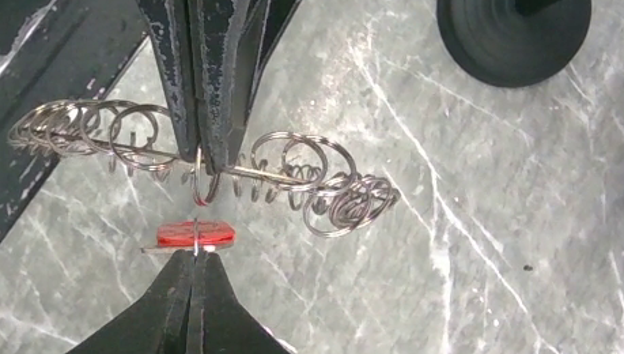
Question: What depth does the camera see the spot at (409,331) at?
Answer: Roughly 43.9 cm

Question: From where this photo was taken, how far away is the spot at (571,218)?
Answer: Roughly 47.0 cm

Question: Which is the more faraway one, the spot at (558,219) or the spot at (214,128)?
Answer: The spot at (558,219)

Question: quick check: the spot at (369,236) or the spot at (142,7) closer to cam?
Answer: The spot at (142,7)

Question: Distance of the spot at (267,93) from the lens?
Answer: Roughly 41.6 cm

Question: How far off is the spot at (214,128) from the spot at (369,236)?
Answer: Roughly 30.3 cm

